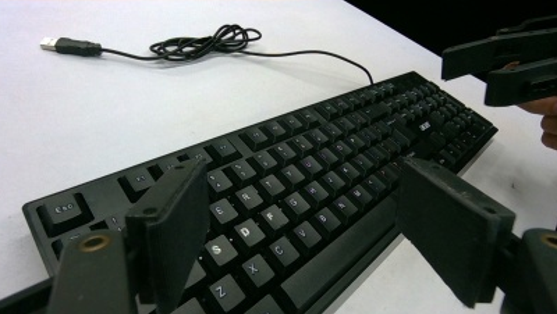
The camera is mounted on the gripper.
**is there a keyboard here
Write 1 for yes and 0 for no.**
1

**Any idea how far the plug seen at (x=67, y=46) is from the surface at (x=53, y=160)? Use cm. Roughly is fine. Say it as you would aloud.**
thirteen centimetres

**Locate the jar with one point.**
not found

